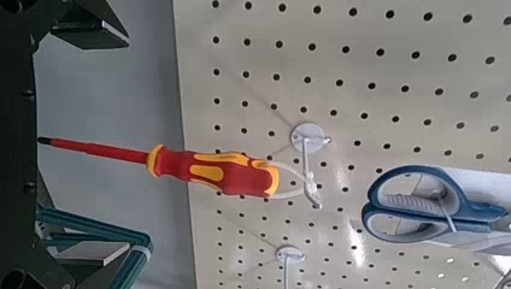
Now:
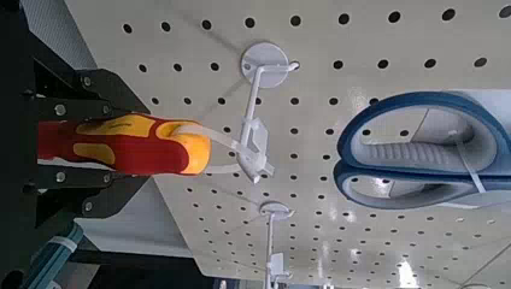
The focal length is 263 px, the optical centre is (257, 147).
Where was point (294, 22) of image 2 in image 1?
[332, 113]
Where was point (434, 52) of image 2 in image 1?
[419, 142]
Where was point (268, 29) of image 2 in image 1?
[314, 115]
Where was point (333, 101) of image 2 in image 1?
[350, 167]
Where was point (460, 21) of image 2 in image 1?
[435, 127]
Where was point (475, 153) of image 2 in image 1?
[448, 204]
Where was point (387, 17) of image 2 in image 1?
[391, 118]
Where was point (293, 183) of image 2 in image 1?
[310, 230]
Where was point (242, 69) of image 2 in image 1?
[291, 138]
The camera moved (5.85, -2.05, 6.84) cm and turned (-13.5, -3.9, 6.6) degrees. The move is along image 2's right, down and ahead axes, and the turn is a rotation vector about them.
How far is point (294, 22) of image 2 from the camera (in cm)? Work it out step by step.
Match in image 1: (332, 113)
Lens distortion: small
Without the rotation = (332, 113) rotated by (13.5, 3.9, -6.6) degrees = (349, 35)
Parallax in x = 349 - 294 = 55 px
Pixels from centre = 349 - 257 = 92 px
Depth = (focal length · move right - pixels from centre · move ahead) / parallax = (263 · 5.85 - 92 · 6.84) / 55 = (1538.55 - 629.28) / 55 = 909.27 / 55 = 16.5 cm
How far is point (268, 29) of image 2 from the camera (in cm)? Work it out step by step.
Match in image 1: (314, 115)
Lens distortion: small
Without the rotation = (314, 115) rotated by (13.5, 3.9, -6.6) degrees = (329, 40)
Parallax in x = 329 - 268 = 61 px
Pixels from centre = 329 - 257 = 72 px
Depth = (focal length · move right - pixels from centre · move ahead) / parallax = (263 · 5.85 - 72 · 6.84) / 61 = (1538.55 - 492.48) / 61 = 1046.07 / 61 = 17.1 cm
